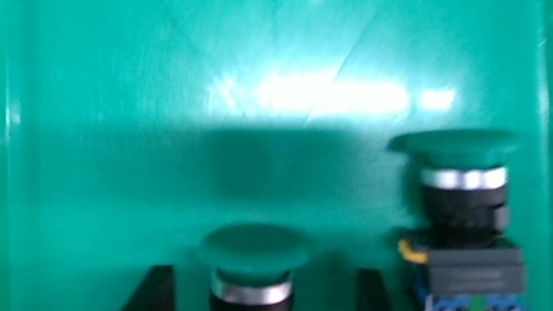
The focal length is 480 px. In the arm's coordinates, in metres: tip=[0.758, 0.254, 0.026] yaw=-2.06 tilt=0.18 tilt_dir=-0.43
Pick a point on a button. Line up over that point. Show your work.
Button: pixel (255, 256)
Going straight down, the gripper lands at: (268, 292)
Offset right in the picture ≈ -0.004 m
Offset up in the picture ≈ 0.012 m
Picture right, in the arm's axes = (cos(yaw), sin(yaw)) = (cos(-2.06), sin(-2.06)) = (-0.470, -0.883)
Picture up, in the arm's axes = (-sin(yaw), cos(yaw)) = (0.883, -0.470)
Move = offset right × picture right + offset up × picture up = -0.004 × (-0.470, -0.883) + 0.012 × (0.883, -0.470) = (0.012, -0.002) m
Goal = tip + move = (0.758, 0.254) + (0.012, -0.002) = (0.770, 0.252) m
Length of the move = √(0.012² + (-0.002)²) = 0.012 m
Lined up to begin with (within 0.02 m)? 0.012 < 0.02, so yes
